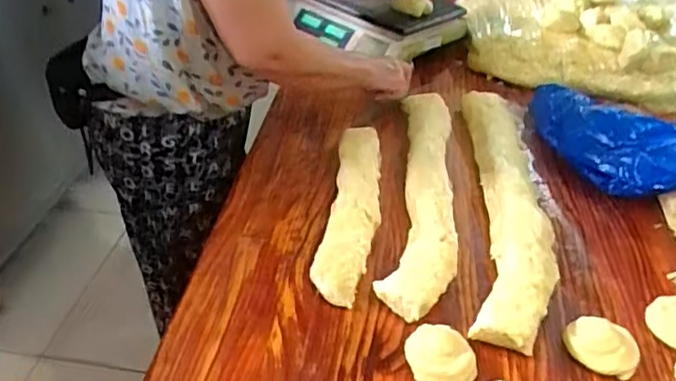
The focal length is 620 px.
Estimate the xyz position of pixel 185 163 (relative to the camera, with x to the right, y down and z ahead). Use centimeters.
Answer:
(-25.9, -4.6, 105.9)

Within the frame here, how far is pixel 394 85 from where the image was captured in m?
1.133

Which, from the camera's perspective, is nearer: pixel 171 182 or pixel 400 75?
pixel 171 182

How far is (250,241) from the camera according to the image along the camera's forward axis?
0.907 meters

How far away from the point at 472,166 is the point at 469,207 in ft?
0.358

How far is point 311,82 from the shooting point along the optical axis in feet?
3.351

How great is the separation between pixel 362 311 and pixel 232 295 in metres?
0.174

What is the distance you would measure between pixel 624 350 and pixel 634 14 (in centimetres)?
103.0

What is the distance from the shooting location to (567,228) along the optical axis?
98.4 centimetres

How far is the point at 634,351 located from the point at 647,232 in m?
0.282

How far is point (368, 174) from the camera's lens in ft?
3.154

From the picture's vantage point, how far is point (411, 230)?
91.4cm

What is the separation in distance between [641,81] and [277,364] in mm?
1036

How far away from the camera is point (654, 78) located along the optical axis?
132.9 cm

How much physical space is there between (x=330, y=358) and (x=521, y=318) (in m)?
0.237

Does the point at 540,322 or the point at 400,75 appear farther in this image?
the point at 400,75

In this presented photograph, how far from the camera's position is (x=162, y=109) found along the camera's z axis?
0.968 metres

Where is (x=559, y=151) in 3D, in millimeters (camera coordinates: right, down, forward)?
(403, -70, 1137)

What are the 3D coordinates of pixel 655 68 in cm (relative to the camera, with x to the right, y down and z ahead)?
(67.7, -26.1, 133.3)

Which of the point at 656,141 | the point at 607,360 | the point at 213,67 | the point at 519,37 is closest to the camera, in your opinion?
the point at 607,360

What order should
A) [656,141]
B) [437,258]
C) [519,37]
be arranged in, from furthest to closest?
[519,37] → [656,141] → [437,258]

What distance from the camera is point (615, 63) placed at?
134.4cm

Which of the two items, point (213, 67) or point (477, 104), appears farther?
point (477, 104)
